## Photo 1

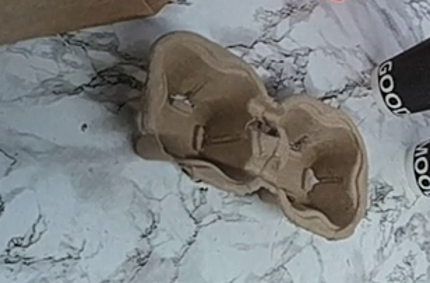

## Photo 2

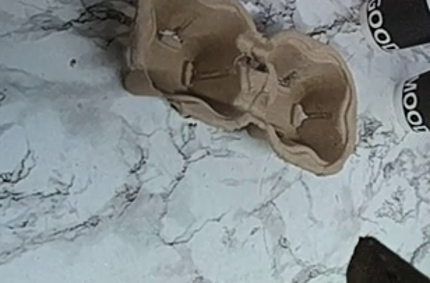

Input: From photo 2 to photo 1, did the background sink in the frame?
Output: Yes
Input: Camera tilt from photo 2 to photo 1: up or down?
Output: Up
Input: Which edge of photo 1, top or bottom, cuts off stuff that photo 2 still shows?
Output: Bottom
